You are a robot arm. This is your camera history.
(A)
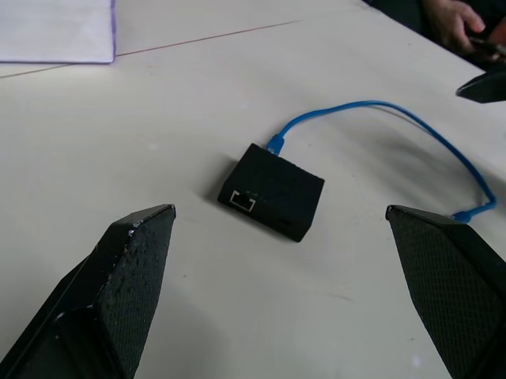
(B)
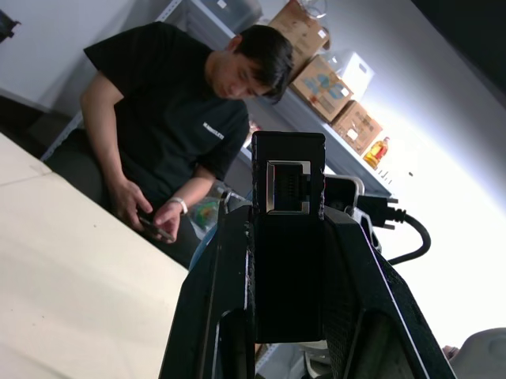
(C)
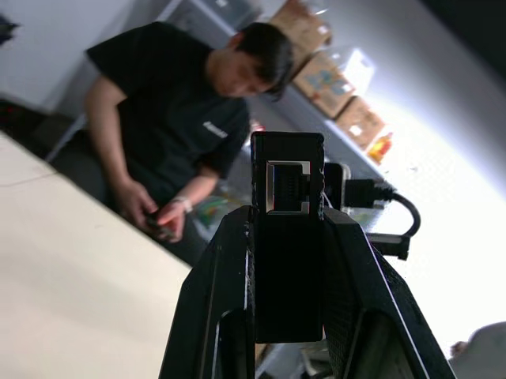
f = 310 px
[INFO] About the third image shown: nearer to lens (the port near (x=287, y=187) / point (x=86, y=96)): the port near (x=287, y=187)
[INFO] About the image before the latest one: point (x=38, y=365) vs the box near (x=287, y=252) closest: the box near (x=287, y=252)
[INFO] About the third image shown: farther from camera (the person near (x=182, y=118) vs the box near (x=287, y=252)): the person
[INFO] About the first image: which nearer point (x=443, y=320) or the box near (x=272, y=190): point (x=443, y=320)
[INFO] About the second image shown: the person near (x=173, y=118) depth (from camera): 966 mm
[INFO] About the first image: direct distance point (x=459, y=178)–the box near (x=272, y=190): 218 mm
